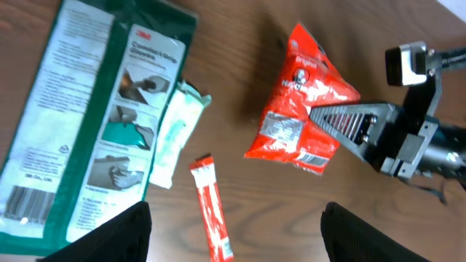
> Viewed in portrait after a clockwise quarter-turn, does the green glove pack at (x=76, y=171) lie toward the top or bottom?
top
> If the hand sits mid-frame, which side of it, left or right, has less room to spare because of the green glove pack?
left
